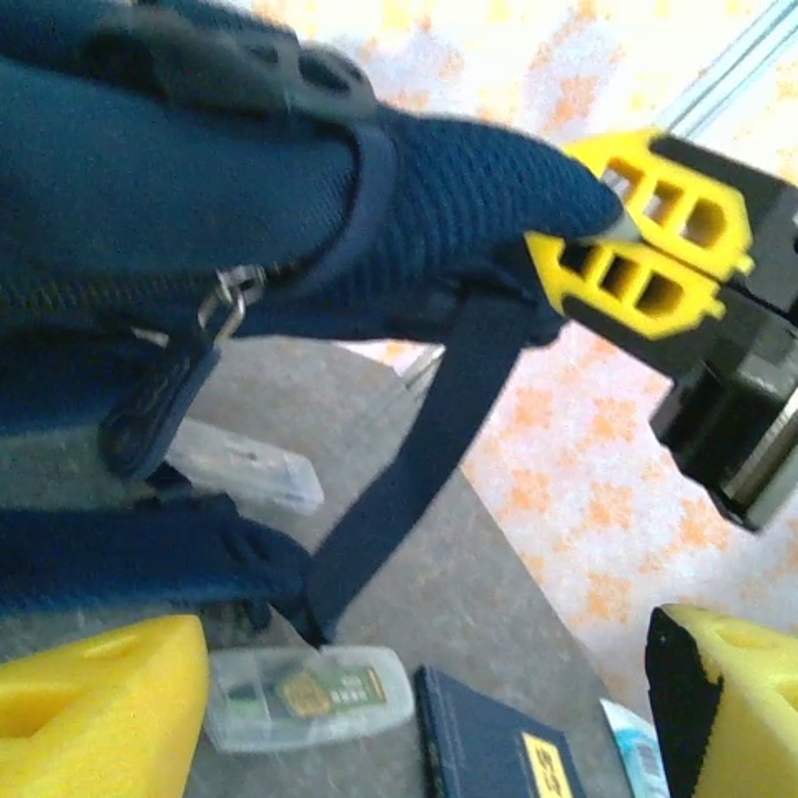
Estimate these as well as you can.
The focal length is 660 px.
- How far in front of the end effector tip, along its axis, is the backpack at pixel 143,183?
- 21 mm
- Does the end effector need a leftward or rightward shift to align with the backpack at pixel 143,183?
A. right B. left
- B
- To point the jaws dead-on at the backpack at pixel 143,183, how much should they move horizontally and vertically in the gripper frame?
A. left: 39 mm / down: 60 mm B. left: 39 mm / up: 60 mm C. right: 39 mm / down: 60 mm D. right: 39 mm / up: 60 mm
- B
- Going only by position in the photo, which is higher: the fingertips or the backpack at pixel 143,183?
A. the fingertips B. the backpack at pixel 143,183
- B
